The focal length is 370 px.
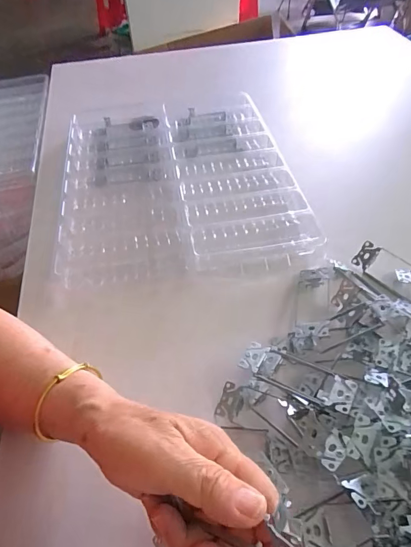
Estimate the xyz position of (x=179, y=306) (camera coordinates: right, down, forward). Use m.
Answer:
(-0.031, 0.039, 0.441)

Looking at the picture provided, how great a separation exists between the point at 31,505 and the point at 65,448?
1.97 inches

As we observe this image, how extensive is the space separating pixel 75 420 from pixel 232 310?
22.3 centimetres

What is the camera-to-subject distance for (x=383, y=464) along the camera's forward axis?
0.282 metres

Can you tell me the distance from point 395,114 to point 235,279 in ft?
2.266

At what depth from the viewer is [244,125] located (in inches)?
26.67

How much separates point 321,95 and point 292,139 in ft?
0.418

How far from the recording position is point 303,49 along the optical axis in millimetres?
952

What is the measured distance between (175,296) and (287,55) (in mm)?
828

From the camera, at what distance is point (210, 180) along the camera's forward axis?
1.881 feet

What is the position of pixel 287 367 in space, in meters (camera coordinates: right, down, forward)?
(0.085, 0.097, 0.382)

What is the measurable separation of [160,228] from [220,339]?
0.612ft

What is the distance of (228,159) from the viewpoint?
0.612 metres

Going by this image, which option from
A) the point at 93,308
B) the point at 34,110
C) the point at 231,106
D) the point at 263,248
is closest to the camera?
the point at 93,308

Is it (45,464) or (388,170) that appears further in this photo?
(388,170)

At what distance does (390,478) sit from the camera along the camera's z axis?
27.9cm

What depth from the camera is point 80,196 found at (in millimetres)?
575

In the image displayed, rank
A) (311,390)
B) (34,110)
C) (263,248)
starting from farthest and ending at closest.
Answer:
(34,110), (263,248), (311,390)

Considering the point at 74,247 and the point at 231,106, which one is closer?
the point at 74,247

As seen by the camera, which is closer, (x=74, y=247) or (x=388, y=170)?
(x=74, y=247)

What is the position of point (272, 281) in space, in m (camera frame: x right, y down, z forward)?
(0.082, 0.010, 0.456)

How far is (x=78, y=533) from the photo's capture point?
305 mm

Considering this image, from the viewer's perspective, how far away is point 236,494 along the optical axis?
0.663 ft
